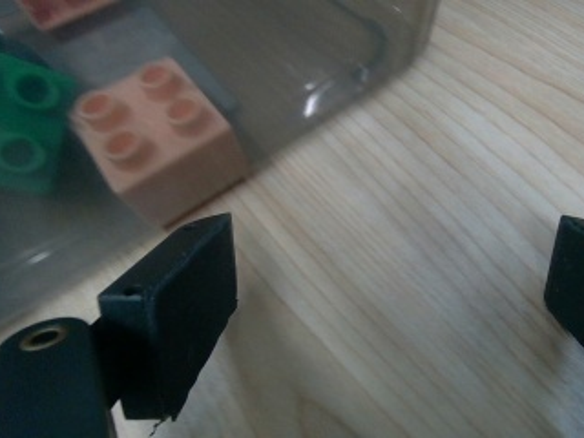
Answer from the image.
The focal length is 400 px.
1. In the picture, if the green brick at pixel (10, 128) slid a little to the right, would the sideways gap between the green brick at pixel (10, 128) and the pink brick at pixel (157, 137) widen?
no
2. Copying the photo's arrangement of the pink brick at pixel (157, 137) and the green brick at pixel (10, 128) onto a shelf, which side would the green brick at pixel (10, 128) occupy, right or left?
left
